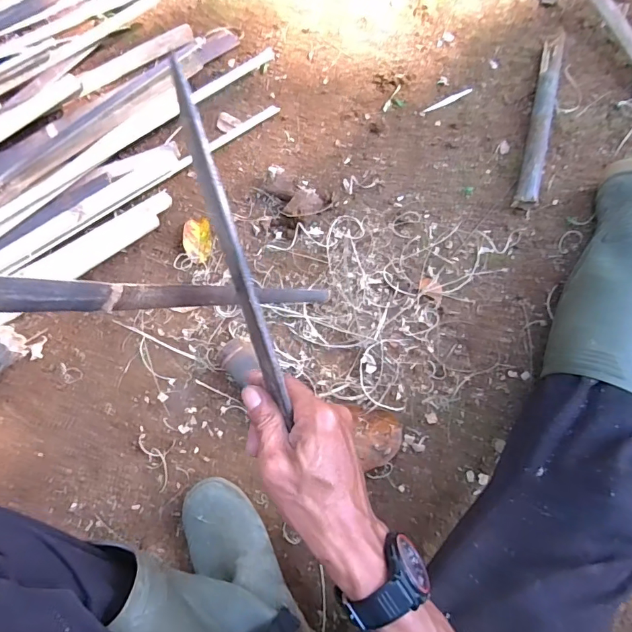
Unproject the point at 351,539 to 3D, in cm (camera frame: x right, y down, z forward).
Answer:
(2.1, 13.6, 26.4)

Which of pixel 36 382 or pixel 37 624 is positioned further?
pixel 36 382

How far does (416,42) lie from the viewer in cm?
78.0

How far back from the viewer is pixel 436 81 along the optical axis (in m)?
0.754

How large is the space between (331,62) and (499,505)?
0.748 metres

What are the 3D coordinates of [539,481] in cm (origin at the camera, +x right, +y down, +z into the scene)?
(21.7, 16.1, 42.3)

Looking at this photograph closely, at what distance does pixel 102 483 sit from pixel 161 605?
0.330 meters

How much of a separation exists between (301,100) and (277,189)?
0.192 metres

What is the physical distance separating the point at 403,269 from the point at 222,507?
41.7 cm

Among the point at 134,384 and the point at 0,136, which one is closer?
the point at 134,384

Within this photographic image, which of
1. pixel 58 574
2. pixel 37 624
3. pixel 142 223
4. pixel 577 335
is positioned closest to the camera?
pixel 37 624

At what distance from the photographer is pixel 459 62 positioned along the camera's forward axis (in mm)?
763

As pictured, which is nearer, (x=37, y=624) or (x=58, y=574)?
(x=37, y=624)

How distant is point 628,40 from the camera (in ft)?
2.309

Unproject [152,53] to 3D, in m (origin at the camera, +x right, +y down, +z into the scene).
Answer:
(-0.303, -0.486, 0.805)

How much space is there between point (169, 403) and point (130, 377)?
0.230 ft

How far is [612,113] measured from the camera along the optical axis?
69.1 centimetres

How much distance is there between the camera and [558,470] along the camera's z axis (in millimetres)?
423

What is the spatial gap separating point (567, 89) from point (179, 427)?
82.0 centimetres

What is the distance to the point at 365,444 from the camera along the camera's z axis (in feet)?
1.974

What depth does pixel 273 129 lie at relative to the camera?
2.486 feet

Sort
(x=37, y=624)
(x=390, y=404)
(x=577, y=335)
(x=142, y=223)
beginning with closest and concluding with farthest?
(x=37, y=624) < (x=577, y=335) < (x=390, y=404) < (x=142, y=223)

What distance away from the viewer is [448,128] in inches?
28.62
